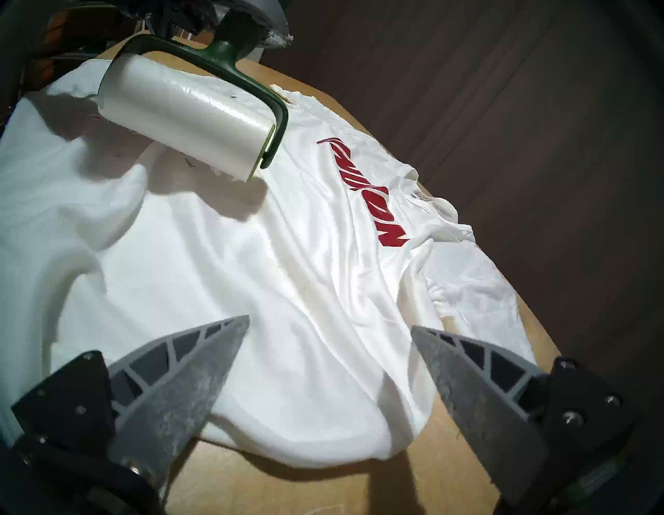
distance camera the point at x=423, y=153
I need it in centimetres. 116.7 cm.
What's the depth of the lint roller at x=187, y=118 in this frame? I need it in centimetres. 13.0 cm.
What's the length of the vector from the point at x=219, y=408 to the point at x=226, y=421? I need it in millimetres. 6 mm.
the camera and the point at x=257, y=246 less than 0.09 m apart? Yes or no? No.
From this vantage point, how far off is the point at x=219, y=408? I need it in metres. 0.089 m.
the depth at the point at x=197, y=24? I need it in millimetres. 142 mm.
